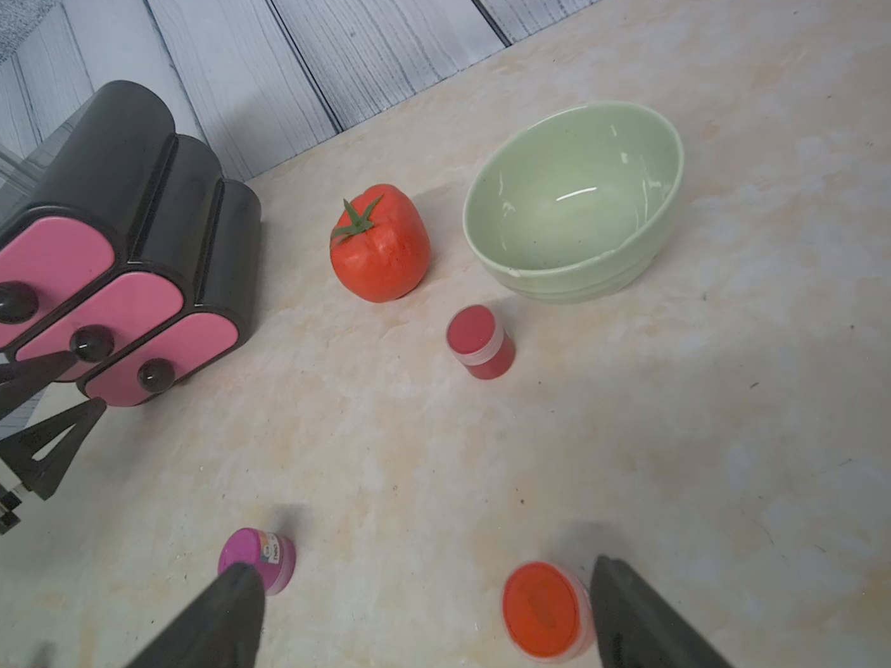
Does reaching the round black knob at x=12, y=305 mean moving the hand left or right?
[A] right [B] left
[B] left
what's the in-plane offset to the tomato at x=379, y=236 from the tool tip's line
[A] left 3.6 centimeters and up 0.8 centimeters [B] right 3.6 centimeters and up 0.8 centimeters
[A] left 3.6 centimeters and up 0.8 centimeters
how much left or right till im lined up with the magenta can at x=256, y=548
[A] left 10.2 centimeters [B] right 10.2 centimeters
[A] left 10.2 centimeters
Advance the TCP 10 centimeters along its approach direction: would it remain short of the round black knob at x=12, y=305?
[A] Yes [B] No
[A] Yes
